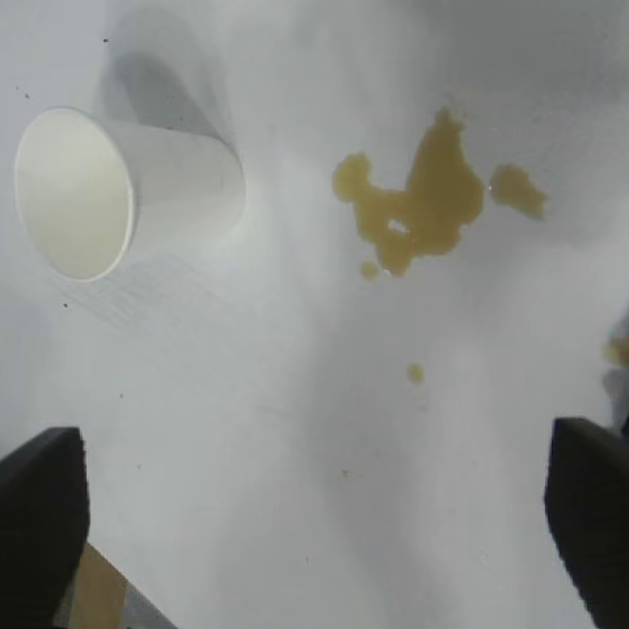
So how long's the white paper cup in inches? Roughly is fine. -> 4in
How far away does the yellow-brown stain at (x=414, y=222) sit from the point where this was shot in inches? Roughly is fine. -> 11in
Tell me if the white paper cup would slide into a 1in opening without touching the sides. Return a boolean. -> false
